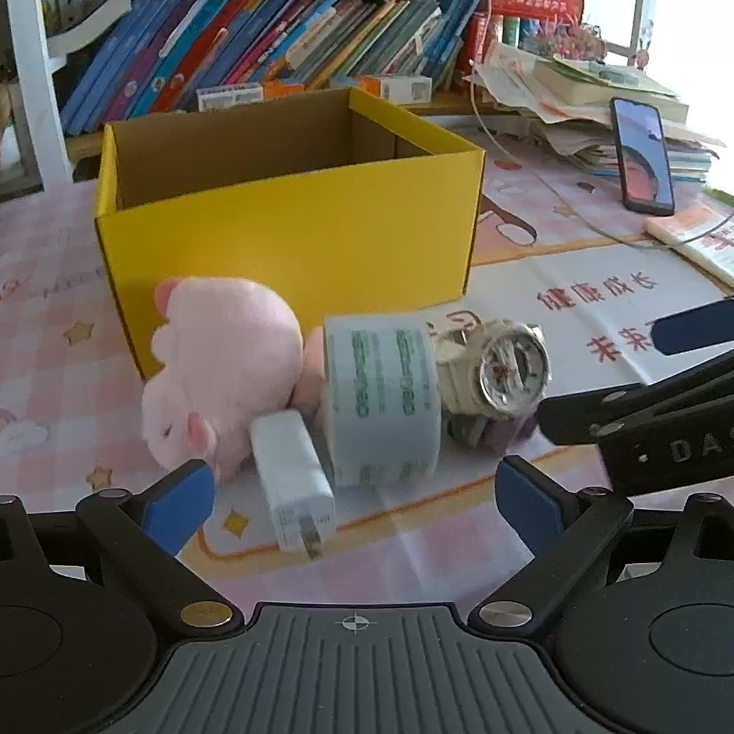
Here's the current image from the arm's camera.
> If a finger tracing straight across the picture must touch the tape roll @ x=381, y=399 before the phone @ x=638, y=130, does it start from the left or right?
left
> Would 'it's to the right of the tape roll' be a correct hint for locating the phone in this photo?
yes
